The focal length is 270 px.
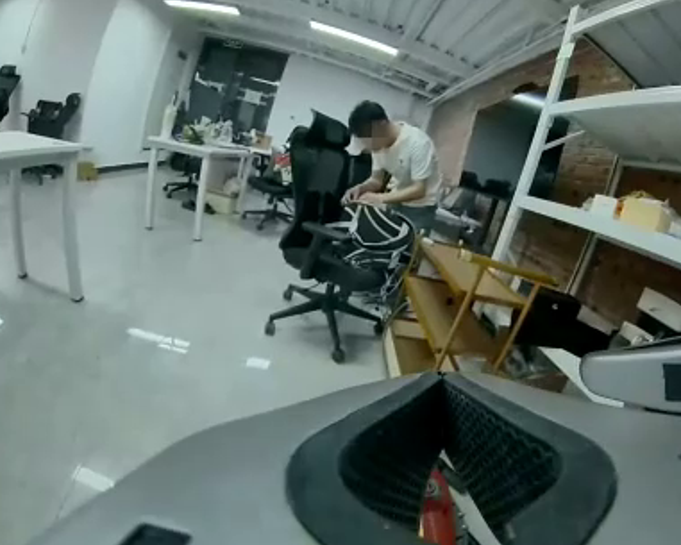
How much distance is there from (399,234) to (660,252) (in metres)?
1.10

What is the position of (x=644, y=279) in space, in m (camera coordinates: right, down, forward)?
(1.309, 0.080, 0.706)

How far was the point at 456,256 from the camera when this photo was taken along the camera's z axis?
112.6cm

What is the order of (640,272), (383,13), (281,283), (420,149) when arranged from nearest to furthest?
(640,272)
(420,149)
(281,283)
(383,13)

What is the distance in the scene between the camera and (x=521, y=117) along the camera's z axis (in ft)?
4.03

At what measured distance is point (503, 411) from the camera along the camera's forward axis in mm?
69

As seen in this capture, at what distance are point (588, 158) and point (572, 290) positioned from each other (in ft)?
2.81

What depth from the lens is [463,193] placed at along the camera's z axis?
222.4 cm

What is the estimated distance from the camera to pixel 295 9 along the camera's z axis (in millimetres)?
2802

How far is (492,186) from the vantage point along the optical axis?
1505 millimetres

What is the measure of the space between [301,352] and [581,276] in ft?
4.97

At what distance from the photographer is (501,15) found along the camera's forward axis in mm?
1633

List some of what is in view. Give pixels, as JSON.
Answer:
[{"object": "red vacuum", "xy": [435, 528]}]

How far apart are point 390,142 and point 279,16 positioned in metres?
3.76

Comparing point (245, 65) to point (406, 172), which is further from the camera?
point (245, 65)

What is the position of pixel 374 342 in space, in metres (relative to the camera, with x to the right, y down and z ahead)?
(0.182, 0.404, 1.559)

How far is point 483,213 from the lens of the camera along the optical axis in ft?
6.75

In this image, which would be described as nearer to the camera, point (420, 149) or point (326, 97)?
point (420, 149)
